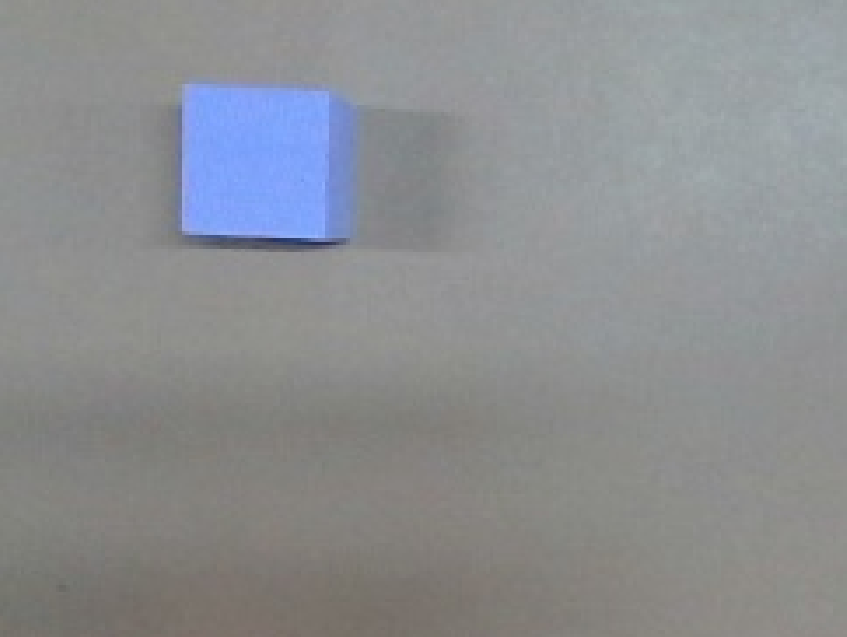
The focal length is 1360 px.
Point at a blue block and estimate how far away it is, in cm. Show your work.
Pixel: (267, 152)
Opposite edges: (265, 240), (270, 89)
Apparent size = sqrt((270 - 265)^2 + (240 - 89)^2) = 151 px
Physical size ≈ 6.0 cm
Distance = focal length * physical size / apparent size = 1360 * 6.0 / 151 = 54.0 cm
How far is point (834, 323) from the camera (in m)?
0.61
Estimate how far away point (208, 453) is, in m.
0.62
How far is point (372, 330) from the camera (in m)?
0.61
